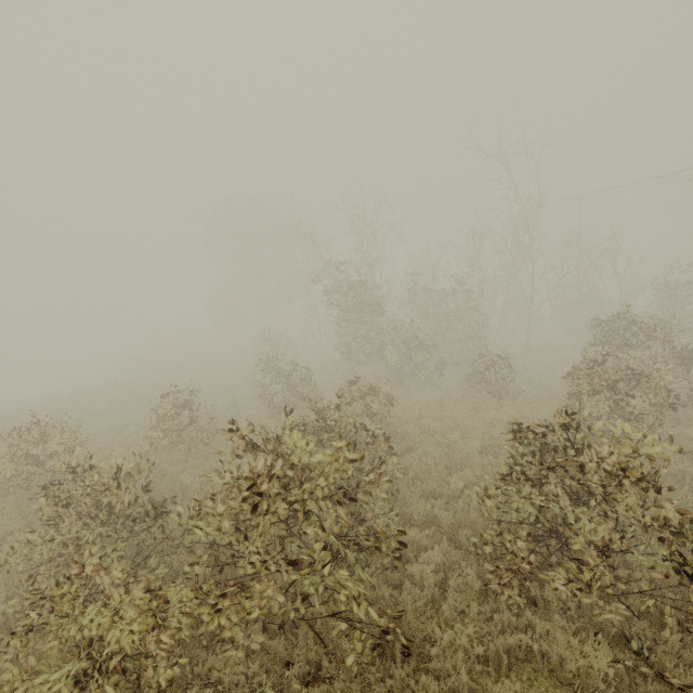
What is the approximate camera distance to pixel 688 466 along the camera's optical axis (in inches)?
302

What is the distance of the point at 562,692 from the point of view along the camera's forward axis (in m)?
4.10

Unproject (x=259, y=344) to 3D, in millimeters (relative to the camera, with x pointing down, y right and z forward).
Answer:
(-107, -5766, 22922)

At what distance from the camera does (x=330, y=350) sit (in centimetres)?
2741

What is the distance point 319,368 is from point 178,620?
1724cm

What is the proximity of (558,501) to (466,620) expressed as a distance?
1931 millimetres

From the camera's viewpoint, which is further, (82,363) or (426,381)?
(82,363)

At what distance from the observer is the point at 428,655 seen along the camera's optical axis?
13.8 feet

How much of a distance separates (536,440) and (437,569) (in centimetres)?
283

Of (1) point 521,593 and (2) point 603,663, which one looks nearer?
(2) point 603,663

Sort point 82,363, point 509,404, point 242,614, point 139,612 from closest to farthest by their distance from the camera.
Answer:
point 139,612 → point 242,614 → point 509,404 → point 82,363

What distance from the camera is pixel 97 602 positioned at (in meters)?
3.40

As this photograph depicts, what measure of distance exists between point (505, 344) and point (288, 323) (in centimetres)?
2042

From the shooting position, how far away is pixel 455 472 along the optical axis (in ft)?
29.1

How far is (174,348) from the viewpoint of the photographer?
3394 centimetres

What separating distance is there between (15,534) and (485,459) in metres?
10.8

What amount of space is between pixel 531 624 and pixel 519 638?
0.85 feet

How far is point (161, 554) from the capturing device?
19.8ft

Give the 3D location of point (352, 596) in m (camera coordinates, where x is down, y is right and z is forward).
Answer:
(2.87, 0.07, 3.98)

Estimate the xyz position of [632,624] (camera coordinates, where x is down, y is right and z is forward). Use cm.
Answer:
(371, 383, 463)

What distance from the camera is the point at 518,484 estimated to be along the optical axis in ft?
16.0

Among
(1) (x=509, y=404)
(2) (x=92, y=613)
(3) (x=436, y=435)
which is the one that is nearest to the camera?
(2) (x=92, y=613)

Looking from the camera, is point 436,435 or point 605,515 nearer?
point 605,515
